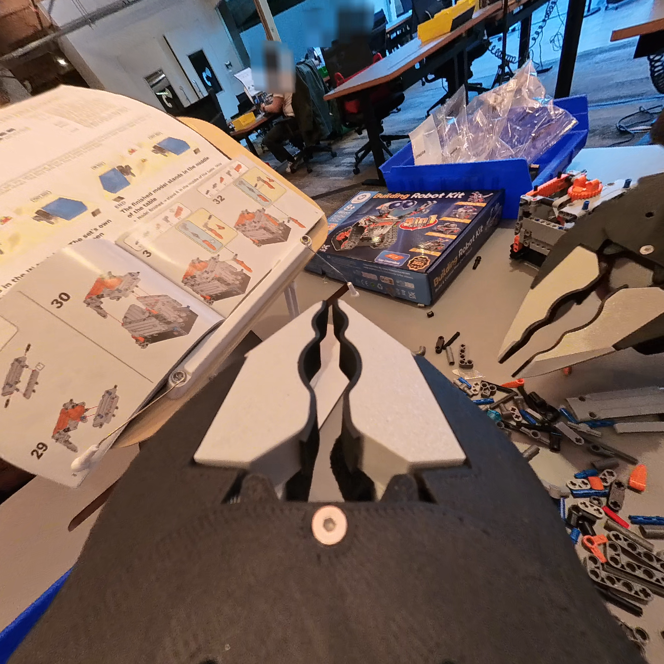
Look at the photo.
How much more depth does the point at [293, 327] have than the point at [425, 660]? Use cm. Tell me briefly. My estimate is 7.4cm.
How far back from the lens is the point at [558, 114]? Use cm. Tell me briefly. The camera is 46.1cm from the point at [558, 114].
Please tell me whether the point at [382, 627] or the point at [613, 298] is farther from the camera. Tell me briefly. The point at [613, 298] is deeper.
